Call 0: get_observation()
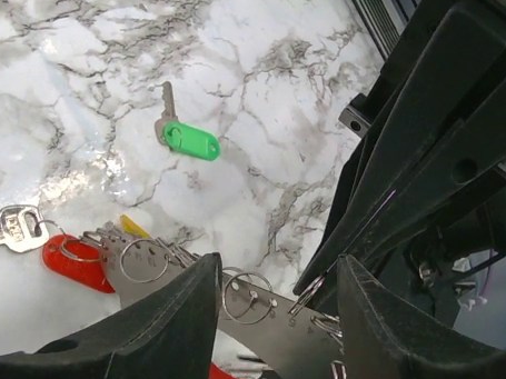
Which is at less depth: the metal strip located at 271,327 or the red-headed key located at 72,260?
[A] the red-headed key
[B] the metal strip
[B]
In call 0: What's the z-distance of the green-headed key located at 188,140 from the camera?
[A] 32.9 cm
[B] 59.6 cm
[A]
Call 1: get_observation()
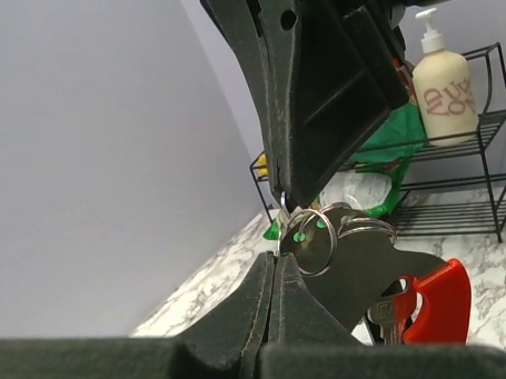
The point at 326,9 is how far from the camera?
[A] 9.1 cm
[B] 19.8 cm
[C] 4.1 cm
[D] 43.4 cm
[B]
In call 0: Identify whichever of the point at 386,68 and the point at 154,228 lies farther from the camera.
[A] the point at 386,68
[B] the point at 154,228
[B]
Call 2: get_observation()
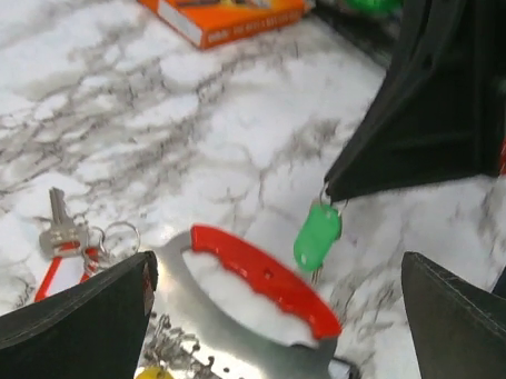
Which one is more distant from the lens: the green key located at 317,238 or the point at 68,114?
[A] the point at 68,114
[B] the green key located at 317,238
[A]
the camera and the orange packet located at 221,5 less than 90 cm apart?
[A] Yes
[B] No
[A]
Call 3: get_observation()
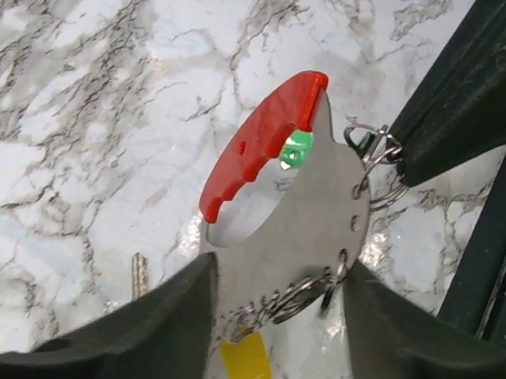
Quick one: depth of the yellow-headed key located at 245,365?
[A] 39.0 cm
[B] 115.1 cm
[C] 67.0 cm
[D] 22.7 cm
[D]
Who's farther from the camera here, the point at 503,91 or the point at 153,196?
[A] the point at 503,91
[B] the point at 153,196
[B]
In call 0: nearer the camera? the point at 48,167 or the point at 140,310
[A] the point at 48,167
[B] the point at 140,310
[B]
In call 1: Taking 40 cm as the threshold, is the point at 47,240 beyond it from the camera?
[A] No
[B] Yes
[B]
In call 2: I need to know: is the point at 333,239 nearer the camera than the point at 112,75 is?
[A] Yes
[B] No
[A]
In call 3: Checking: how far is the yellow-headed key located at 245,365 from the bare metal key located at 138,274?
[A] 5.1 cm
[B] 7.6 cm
[B]
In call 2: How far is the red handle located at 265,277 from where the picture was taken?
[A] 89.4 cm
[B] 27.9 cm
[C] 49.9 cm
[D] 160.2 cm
[B]
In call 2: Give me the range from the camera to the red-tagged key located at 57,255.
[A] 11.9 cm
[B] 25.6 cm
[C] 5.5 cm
[B]
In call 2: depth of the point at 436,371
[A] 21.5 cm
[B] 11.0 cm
[B]
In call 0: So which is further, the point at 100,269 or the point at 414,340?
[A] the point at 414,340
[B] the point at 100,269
[B]
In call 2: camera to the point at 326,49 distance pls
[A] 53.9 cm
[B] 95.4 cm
[A]
